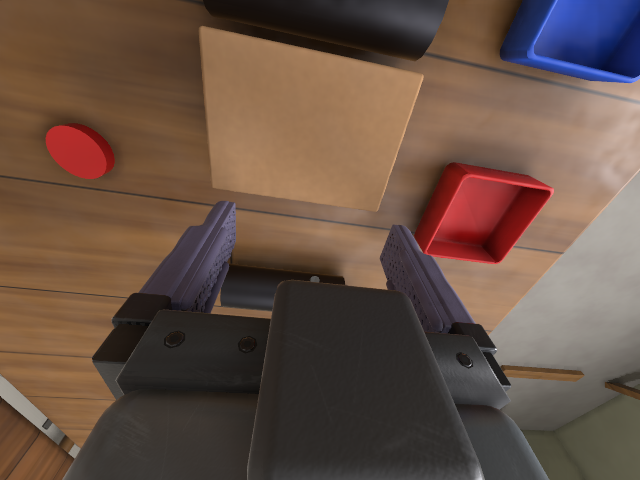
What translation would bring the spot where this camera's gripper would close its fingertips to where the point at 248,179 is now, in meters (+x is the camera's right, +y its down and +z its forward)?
(-0.040, -0.032, -0.004)

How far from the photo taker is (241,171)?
15.1 centimetres

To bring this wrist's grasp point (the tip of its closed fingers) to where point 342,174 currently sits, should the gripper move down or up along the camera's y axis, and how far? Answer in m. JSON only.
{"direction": "up", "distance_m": 0.035}

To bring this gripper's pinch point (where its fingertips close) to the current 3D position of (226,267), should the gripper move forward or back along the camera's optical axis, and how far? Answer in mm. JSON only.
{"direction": "back", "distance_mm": 25}

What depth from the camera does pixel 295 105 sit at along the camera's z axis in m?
0.132

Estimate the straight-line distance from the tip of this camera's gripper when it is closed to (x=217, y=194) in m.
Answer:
0.115

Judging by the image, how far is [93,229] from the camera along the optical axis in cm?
24.1

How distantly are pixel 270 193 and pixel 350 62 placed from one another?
8.3 centimetres

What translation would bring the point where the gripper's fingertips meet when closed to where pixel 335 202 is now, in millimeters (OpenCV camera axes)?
(14, -20, 7)

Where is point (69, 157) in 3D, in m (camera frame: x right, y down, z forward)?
(-0.193, -0.063, 0.192)

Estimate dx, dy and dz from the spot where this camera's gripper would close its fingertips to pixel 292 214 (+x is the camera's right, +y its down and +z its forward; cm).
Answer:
(-2.2, -1.9, 7.9)

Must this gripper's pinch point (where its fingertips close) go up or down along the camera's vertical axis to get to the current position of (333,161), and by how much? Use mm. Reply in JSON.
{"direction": "up", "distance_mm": 42}

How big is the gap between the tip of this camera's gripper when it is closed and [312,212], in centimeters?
8.1

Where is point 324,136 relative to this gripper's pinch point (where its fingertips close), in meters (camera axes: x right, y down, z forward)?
(0.007, -0.053, -0.017)

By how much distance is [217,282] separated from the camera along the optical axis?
0.122m

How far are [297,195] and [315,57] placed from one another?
0.239ft

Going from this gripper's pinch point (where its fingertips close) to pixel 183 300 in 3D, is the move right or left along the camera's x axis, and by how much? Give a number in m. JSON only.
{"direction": "left", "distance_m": 0.042}

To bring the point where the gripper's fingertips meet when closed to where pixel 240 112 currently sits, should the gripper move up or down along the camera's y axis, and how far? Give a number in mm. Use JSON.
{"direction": "up", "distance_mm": 63}

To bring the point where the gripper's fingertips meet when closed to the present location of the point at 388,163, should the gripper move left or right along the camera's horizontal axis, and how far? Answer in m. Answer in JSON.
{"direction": "right", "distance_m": 0.045}

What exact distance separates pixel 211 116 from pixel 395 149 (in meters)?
0.104
